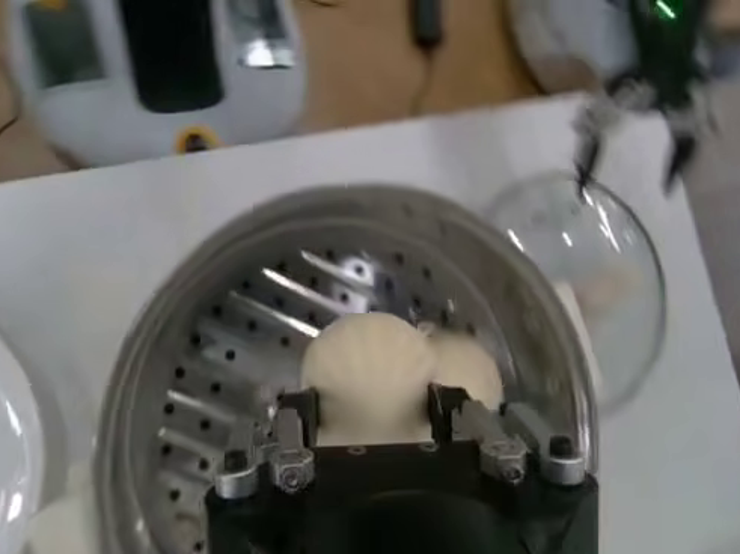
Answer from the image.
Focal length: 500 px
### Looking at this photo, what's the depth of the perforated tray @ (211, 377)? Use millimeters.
313 millimetres

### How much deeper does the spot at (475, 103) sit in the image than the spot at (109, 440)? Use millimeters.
1249 millimetres

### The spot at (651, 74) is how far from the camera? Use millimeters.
414 millimetres

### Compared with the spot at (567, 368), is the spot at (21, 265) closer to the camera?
no

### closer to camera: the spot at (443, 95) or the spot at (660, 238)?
the spot at (660, 238)

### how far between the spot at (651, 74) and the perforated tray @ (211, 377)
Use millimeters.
415 millimetres

